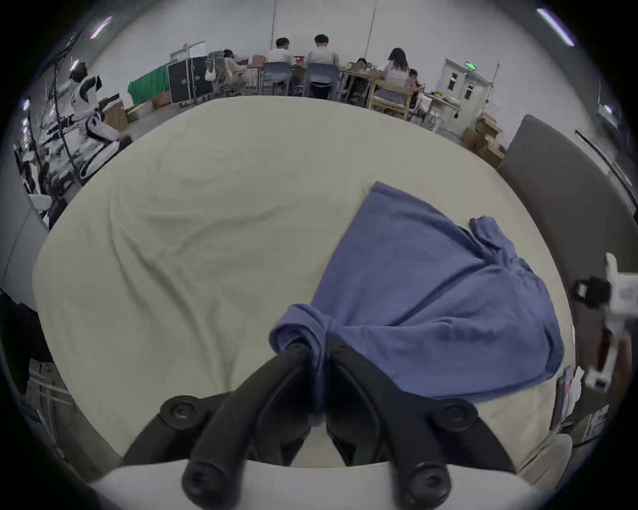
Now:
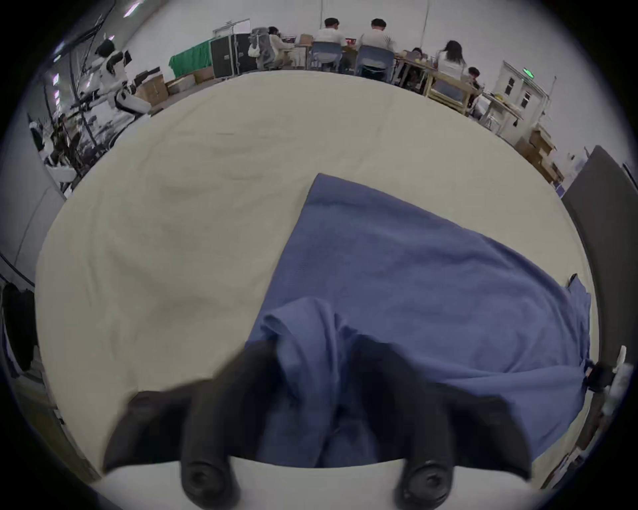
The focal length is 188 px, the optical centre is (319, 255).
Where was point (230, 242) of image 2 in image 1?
[242, 200]
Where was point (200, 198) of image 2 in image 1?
[217, 185]
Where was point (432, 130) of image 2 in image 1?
[357, 135]
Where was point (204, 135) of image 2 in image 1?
[202, 152]
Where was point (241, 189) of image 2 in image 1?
[241, 179]
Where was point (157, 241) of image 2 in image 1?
[194, 206]
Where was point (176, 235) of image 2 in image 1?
[208, 201]
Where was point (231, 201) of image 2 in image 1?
[237, 184]
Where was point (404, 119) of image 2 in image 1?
[336, 131]
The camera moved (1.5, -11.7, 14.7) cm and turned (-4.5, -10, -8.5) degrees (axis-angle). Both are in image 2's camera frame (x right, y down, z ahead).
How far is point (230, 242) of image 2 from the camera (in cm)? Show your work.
Same point in image 1: (242, 200)
Lens distortion: too large to triangulate
Depth ≈ 14.5 cm
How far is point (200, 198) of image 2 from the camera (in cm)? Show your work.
Same point in image 1: (217, 185)
Lens distortion: too large to triangulate
Depth ≈ 16.9 cm
